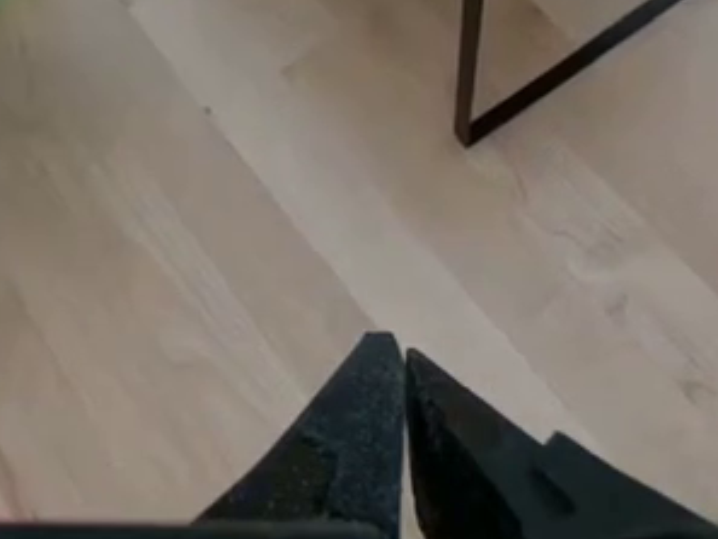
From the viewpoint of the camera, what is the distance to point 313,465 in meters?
0.068

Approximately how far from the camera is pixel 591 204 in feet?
1.348

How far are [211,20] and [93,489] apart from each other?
27.1 centimetres

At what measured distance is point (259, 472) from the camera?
0.223 ft

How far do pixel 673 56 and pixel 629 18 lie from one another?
0.107 feet

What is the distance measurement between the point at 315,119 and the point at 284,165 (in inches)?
1.28

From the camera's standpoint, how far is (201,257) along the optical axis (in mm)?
411

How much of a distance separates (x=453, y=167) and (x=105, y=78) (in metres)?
0.210

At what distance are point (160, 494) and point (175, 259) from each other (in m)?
0.118

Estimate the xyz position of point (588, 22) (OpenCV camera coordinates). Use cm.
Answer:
(13.0, -14.0, 44.5)

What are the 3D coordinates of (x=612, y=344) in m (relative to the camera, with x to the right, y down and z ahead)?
(0.122, 0.036, 0.387)

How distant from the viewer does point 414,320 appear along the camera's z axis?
0.396 meters

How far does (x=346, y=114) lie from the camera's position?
434mm

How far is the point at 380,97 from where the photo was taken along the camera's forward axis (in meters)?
0.436

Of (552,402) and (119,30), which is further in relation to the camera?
(119,30)

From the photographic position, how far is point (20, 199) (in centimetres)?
42.7

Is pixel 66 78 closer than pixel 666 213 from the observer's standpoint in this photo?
No

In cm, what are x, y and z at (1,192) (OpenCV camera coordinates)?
(-20.2, -4.4, 42.8)

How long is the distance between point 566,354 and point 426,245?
0.285 ft

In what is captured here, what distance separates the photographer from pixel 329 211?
0.416m

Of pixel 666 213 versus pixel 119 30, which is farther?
pixel 119 30
